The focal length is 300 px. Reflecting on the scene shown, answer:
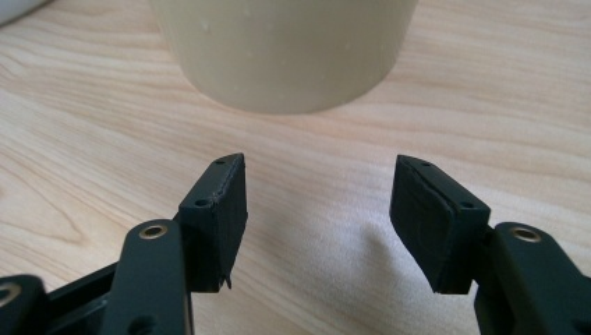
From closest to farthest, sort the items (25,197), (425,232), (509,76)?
(425,232) < (25,197) < (509,76)

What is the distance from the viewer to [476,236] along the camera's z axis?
6.8 centimetres

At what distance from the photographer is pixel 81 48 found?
182mm

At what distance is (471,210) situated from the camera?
66 mm

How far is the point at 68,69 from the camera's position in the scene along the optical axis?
0.173m

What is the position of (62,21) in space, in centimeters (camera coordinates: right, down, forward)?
(-15.3, -9.5, 19.7)

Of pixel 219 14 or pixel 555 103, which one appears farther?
pixel 555 103

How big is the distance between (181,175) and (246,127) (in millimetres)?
37

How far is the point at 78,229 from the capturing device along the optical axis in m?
0.122

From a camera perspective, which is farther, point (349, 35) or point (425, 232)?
point (349, 35)

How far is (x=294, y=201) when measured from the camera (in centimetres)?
12.6

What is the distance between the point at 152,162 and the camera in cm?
13.8

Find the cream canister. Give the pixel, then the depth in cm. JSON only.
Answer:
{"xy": [282, 48], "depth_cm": 11.7}

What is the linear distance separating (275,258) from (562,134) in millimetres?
142

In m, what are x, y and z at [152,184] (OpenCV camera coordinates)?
(-0.062, 0.008, 0.132)

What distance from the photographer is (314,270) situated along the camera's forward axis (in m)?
0.111

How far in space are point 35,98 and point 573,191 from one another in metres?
0.261

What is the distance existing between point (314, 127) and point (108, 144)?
9.9cm
